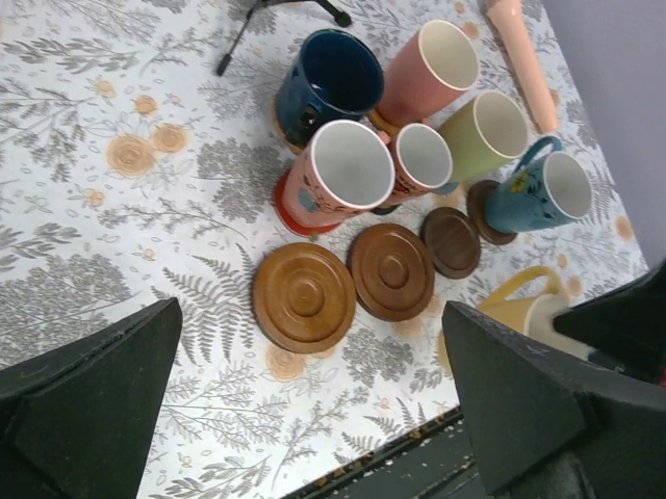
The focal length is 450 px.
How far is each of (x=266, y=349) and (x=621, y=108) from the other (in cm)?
70.1

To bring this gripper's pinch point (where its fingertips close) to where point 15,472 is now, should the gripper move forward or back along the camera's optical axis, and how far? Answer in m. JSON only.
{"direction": "back", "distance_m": 0.083}

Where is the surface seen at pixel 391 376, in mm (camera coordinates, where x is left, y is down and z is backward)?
(-61, 134, -472)

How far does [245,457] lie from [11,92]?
0.38 meters

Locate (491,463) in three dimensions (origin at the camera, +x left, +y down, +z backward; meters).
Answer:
(-0.039, 0.052, -0.110)

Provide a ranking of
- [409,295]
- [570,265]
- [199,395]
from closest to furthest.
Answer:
[199,395]
[409,295]
[570,265]

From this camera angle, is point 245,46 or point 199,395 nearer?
point 199,395

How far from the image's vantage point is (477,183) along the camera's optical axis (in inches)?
23.40

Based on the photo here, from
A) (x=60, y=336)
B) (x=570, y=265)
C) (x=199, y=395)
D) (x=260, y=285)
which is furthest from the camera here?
(x=570, y=265)

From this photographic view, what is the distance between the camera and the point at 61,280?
354 millimetres

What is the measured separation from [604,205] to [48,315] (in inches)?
30.21

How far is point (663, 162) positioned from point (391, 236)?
510mm

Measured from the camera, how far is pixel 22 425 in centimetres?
6.7

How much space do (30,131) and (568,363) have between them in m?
0.43

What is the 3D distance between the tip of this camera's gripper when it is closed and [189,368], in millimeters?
274

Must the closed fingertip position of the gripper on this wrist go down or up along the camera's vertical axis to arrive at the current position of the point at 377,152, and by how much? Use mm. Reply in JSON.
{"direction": "up", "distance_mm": 108}

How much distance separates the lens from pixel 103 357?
0.306 ft

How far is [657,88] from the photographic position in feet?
2.29

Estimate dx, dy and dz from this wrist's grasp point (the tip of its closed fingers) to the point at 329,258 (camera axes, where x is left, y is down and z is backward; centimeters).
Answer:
(-0.4, -1.1, -31.1)

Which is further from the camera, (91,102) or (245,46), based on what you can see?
(245,46)

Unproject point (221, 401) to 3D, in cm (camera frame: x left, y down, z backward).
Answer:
(9.9, 13.4, -38.8)

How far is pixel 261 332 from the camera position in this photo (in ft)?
1.38

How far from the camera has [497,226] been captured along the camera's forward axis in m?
0.58

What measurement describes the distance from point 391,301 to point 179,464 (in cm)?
25.6

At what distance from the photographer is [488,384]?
0.366 ft

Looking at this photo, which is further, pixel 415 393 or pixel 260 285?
pixel 415 393

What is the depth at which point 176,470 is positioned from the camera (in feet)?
1.18
